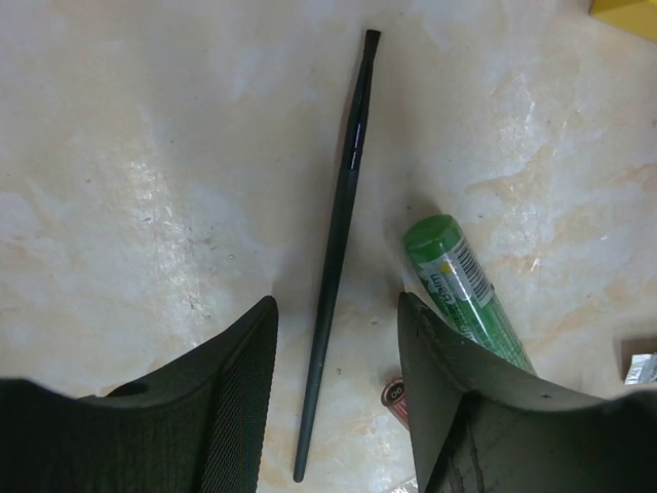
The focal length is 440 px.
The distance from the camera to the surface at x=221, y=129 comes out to 0.132 m.
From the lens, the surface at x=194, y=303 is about 0.152 m away.
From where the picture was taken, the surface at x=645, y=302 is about 0.151 m away.
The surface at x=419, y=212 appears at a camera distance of 0.141 m.
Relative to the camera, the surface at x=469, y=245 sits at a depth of 0.133 m.
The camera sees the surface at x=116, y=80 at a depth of 0.128 m.
